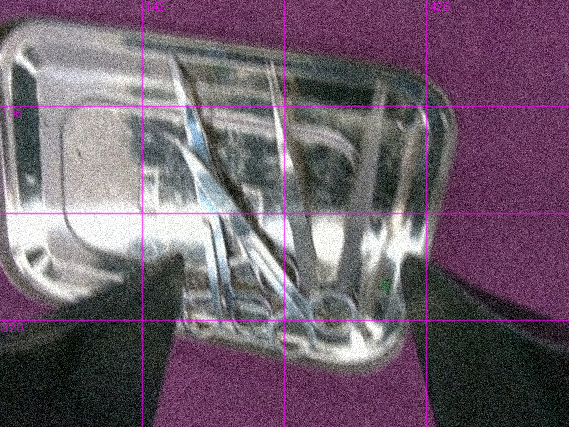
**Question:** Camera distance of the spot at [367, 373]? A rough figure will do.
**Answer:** approx. 9 inches

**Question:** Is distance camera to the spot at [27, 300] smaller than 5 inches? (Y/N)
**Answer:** N

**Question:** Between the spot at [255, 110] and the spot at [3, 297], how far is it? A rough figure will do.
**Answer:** approx. 8 inches

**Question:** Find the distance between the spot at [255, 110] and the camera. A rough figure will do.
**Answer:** approx. 8 inches

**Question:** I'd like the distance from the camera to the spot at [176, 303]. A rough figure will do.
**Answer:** approx. 5 inches

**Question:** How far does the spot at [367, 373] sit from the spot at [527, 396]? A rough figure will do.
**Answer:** approx. 7 inches

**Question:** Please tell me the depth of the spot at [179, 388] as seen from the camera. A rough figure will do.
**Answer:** approx. 10 inches

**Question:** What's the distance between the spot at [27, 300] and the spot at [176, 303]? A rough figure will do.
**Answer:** approx. 7 inches

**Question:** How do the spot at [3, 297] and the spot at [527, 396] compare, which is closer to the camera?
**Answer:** the spot at [527, 396]

